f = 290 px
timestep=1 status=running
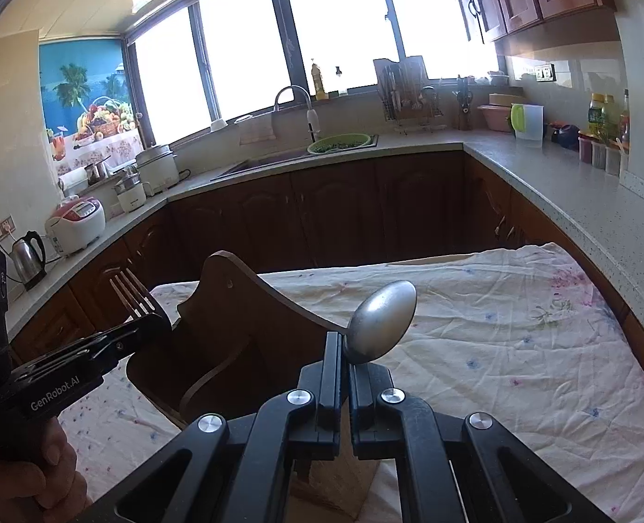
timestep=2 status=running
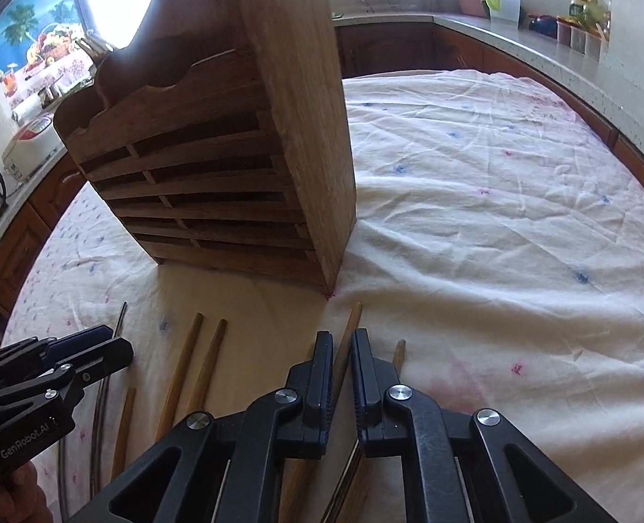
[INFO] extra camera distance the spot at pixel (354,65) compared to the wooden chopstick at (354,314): 793 mm
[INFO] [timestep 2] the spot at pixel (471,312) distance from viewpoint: 121 mm
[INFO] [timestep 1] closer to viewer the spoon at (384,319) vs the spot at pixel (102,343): the spoon at (384,319)
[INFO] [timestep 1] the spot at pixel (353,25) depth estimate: 1322 mm
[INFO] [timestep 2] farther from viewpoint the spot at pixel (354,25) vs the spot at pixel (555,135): the spot at pixel (354,25)
